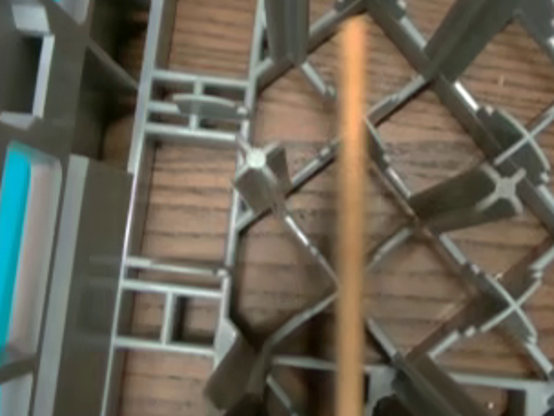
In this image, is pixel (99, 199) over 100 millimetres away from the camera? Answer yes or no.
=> yes
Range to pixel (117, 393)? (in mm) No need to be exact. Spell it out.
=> two hundred five millimetres
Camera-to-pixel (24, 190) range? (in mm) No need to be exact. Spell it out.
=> two hundred fifteen millimetres
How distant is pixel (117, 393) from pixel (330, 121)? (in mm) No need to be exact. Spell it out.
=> one hundred twenty millimetres
